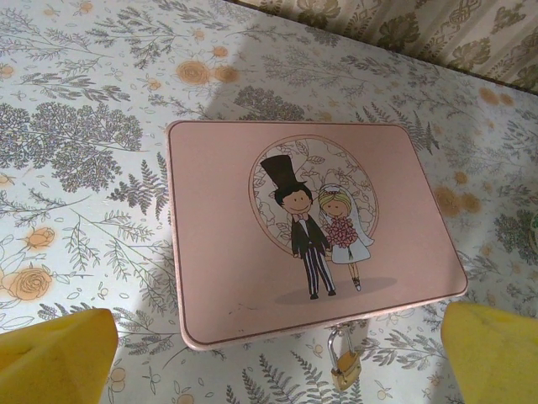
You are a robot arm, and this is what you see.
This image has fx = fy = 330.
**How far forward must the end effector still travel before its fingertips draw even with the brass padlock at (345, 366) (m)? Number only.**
0.126

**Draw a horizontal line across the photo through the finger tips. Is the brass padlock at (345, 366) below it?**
yes

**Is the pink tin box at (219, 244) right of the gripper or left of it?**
left

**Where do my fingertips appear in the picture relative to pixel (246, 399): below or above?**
above

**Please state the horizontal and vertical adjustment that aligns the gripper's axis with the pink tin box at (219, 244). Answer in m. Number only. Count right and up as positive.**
(-0.040, -0.059)

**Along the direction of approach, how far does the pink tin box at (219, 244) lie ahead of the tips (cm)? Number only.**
13.1

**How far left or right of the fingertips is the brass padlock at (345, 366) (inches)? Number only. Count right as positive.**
+2.5

